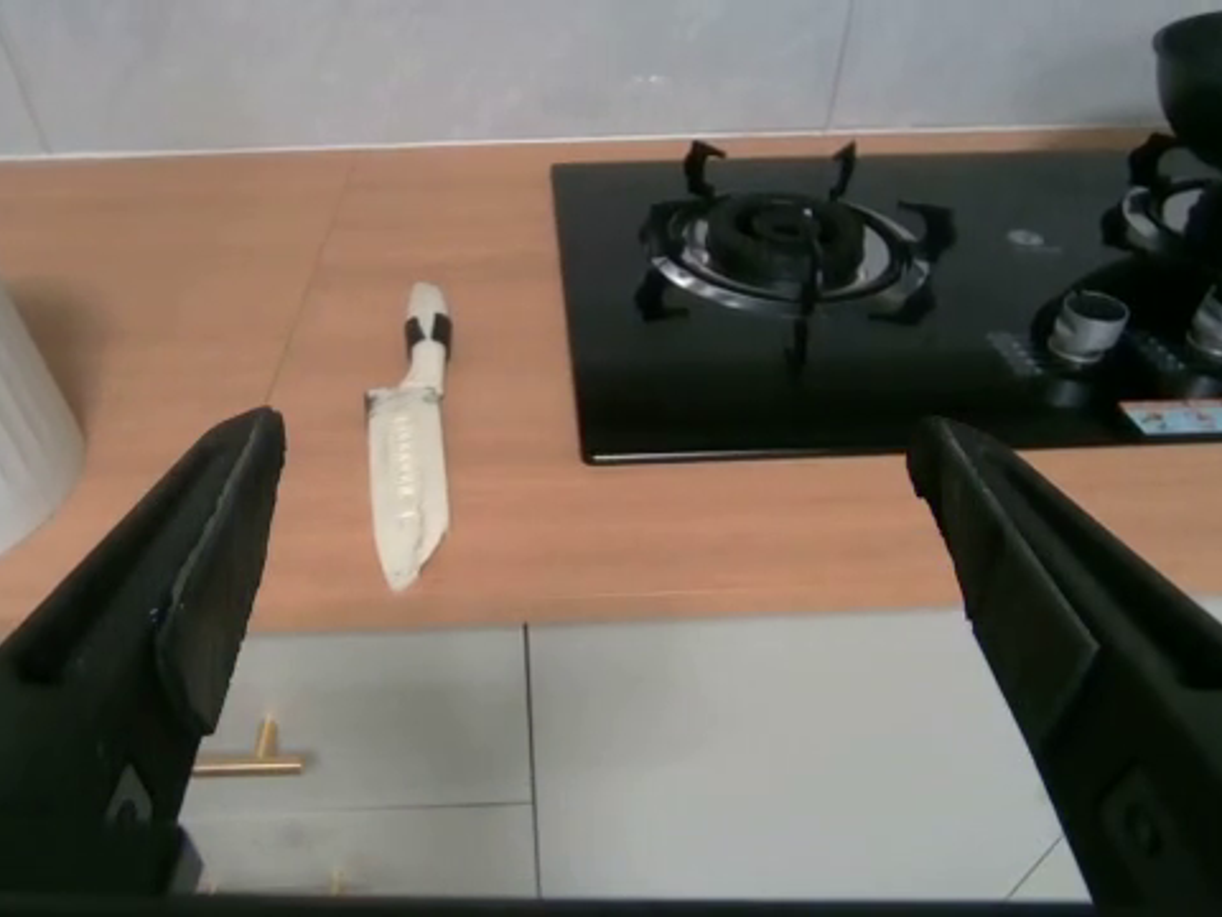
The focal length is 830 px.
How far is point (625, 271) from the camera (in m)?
0.62
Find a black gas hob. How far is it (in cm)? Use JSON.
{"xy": [780, 352], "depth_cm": 54.9}
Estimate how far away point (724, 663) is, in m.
0.45
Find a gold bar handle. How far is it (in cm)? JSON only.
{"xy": [266, 762], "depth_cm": 49.3}
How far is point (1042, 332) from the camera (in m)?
0.56
